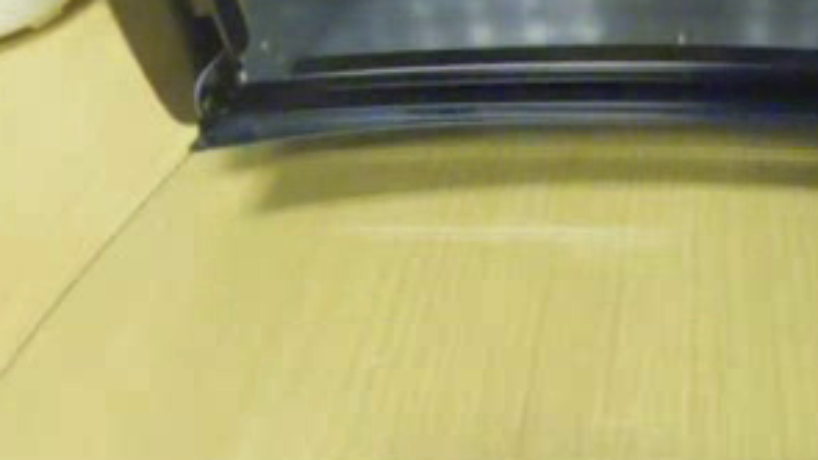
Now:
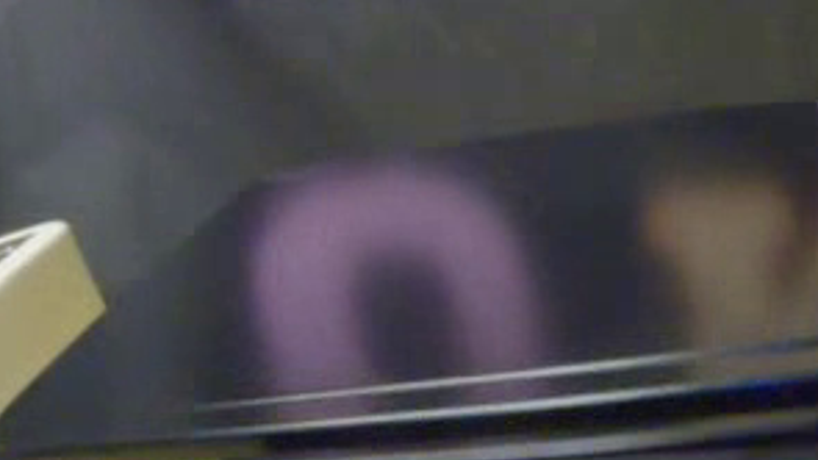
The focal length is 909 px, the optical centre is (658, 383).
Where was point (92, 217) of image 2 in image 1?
out of view
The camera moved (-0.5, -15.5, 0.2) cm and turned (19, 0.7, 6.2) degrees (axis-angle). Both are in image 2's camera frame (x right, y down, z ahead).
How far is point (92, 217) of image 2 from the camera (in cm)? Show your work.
In image 1: out of view, so can't triangulate
Estimated depth ≈ 67.7 cm
